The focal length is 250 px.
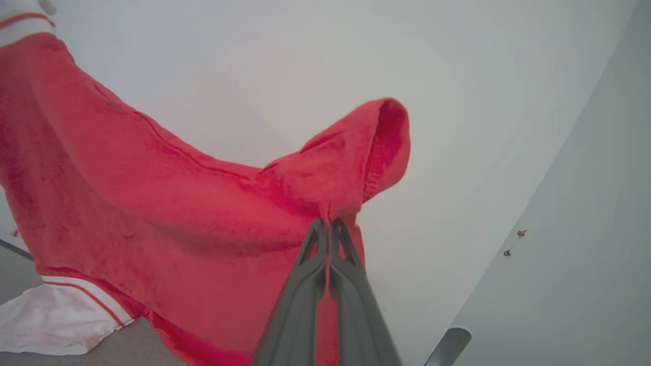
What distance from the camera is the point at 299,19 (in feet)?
0.921

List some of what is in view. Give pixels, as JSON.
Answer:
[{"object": "garment", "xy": [152, 203]}]
